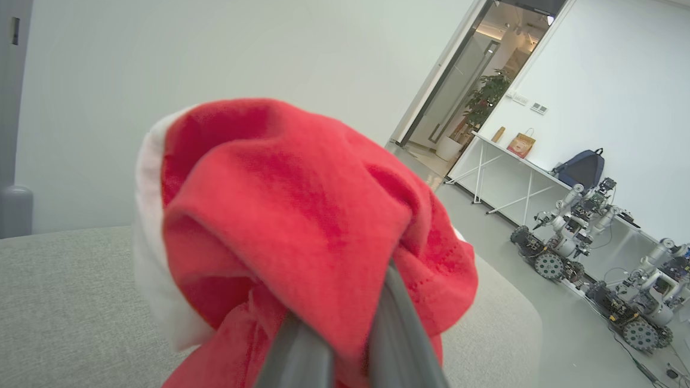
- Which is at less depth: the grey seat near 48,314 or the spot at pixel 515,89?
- The grey seat near 48,314 is closer.
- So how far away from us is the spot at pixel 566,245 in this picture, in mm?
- About 2330 mm from the camera.
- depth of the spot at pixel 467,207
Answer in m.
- The depth is 3.121 m.
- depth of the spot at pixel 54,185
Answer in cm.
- 49.5 cm or so.
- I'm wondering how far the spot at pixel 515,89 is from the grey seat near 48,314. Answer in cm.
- I'd say 414.3 cm.
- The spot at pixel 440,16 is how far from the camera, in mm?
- About 878 mm from the camera.
